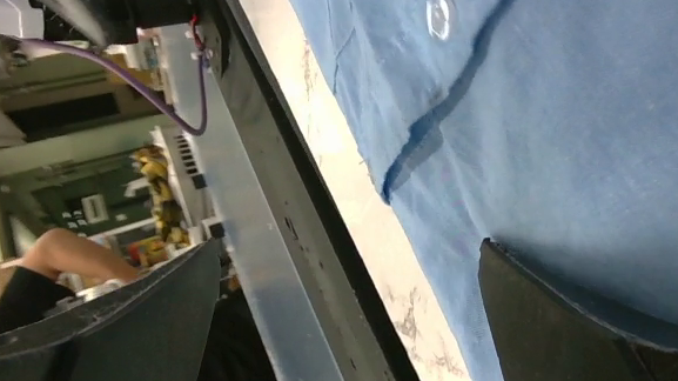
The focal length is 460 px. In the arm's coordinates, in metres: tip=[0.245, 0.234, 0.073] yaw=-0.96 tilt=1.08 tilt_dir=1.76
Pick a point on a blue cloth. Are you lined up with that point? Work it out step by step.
Blue cloth: pixel (561, 131)
Where the gripper would land if lowered straight down: (445, 220)
Offset right in the image ≈ 0.038 m
Offset up in the image ≈ 0.048 m
Image right, in the arm's axes = (cos(yaw), sin(yaw)) = (cos(-0.96), sin(-0.96)) = (0.574, -0.819)
Image up, in the arm's axes = (-sin(yaw), cos(yaw)) = (0.819, 0.574)
Move = offset right · image right + offset up · image up = 0.038 · (0.574, -0.819) + 0.048 · (0.819, 0.574) = (0.061, -0.004) m
Goal = tip + move = (0.245, 0.234) + (0.061, -0.004) = (0.306, 0.230) m
Distance to move = √(0.061² + (-0.004)²) = 0.061 m
Lined up (within 0.02 m)? 0.061 ≥ 0.02, so no
